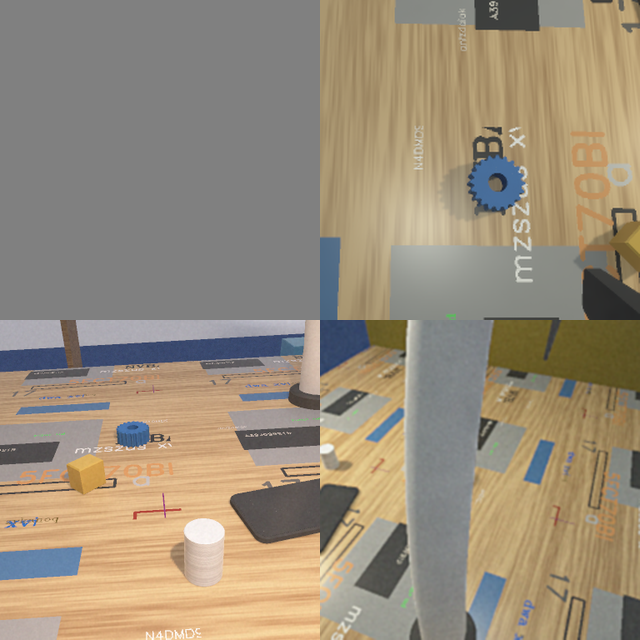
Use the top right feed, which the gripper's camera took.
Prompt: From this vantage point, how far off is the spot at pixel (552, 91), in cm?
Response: 46.1 centimetres

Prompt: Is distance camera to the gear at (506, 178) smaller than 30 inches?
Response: Yep

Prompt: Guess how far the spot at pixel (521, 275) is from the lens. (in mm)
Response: 426 millimetres

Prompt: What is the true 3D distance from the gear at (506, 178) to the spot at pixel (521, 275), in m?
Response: 0.082 metres

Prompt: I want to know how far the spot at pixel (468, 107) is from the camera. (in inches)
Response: 17.5 inches

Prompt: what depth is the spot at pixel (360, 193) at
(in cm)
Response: 41.4 centimetres

